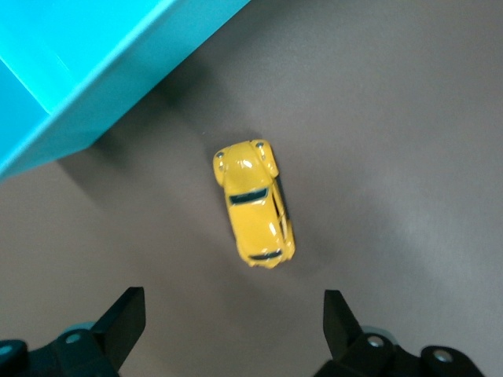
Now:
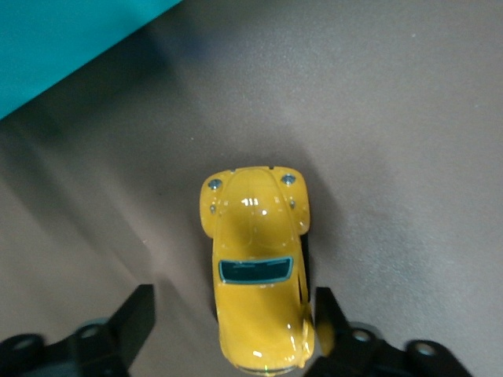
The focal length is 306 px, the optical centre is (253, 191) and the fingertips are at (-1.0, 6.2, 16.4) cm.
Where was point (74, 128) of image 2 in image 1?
[131, 141]
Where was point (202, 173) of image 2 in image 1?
[212, 152]
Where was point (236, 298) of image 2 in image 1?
[240, 213]
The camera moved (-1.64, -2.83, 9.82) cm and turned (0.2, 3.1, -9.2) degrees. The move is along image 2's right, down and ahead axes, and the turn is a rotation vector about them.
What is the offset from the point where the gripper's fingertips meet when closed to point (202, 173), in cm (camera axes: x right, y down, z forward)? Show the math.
Same point in image 1: (212, 152)
Lens distortion: small
Without the rotation = (212, 152) rotated by (-0.2, -3.1, 9.2) degrees = (202, 145)
Disparity in y = 145 - 173 = -28 px
Pixels from centre = 145 - 191 = -46 px
Depth = (focal length × move down - pixels from centre × move ahead) / disparity = (306 × (-2.83) - (-46) × 9.82) / (-28) = (-865.98 - (-451.72)) / (-28) = -414.26 / (-28) = 14.8 cm
Right of the camera = (x - centre x) × depth / focal length = (202 - 253) × 14.8 / 306 = -2.5 cm
Down from the camera = (y - centre y) × depth / focal length = (173 - 191) × 14.8 / 306 = -0.9 cm
Offset = (right, down, depth) - fingertips = (-2.5, -0.9, 14.8) - (-1.0, 6.2, 16.4) = (-1.5, -7.1, -1.6) cm
Would closing now pinch that exact spot? no
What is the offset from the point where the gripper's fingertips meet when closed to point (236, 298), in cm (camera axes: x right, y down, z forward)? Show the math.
Same point in image 1: (240, 213)
Lens distortion: small
Without the rotation = (240, 213) rotated by (-0.2, -3.1, 9.2) degrees = (220, 210)
Disparity in y = 210 - 298 = -88 px
Pixels from centre = 210 - 191 = 19 px
Depth = (focal length × move down - pixels from centre × move ahead) / disparity = (306 × (-2.83) - 19 × 9.82) / (-88) = (-865.98 - 186.58) / (-88) = -1052.56 / (-88) = 12.0 cm
Right of the camera = (x - centre x) × depth / focal length = (236 - 253) × 12.0 / 306 = -0.7 cm
Down from the camera = (y - centre y) × depth / focal length = (298 - 191) × 12.0 / 306 = 4.2 cm
Offset = (right, down, depth) - fingertips = (-0.7, 4.2, 12.0) - (-1.0, 6.2, 16.4) = (0.3, -2.0, -4.4) cm
Would closing now pinch that exact spot? no
